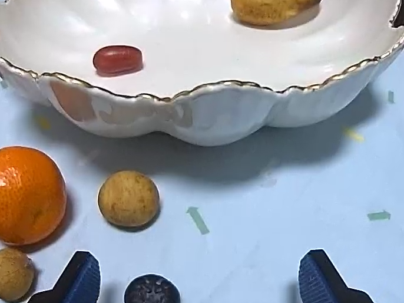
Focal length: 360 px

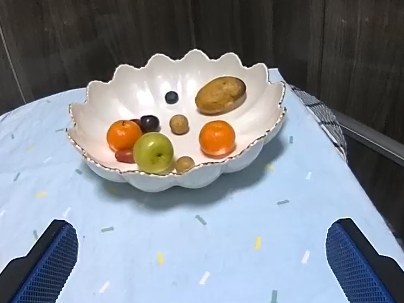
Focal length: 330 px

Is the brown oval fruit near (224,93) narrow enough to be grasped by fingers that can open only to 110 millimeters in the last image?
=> yes
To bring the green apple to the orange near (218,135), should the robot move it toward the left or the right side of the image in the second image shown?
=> right
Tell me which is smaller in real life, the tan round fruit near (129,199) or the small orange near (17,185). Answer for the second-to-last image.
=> the tan round fruit
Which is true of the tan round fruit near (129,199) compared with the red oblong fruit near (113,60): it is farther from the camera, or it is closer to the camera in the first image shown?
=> closer
